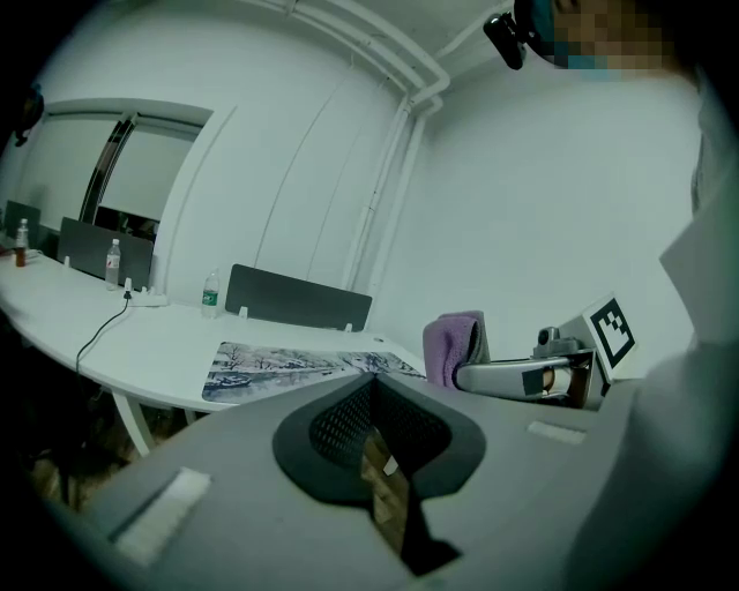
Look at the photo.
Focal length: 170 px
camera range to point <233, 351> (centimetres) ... 47.2
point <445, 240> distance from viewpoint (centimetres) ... 101.4
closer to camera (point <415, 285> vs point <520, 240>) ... point <520, 240>
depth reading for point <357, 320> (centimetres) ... 109.9
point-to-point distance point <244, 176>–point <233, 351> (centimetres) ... 87.1
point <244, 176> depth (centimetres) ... 70.2
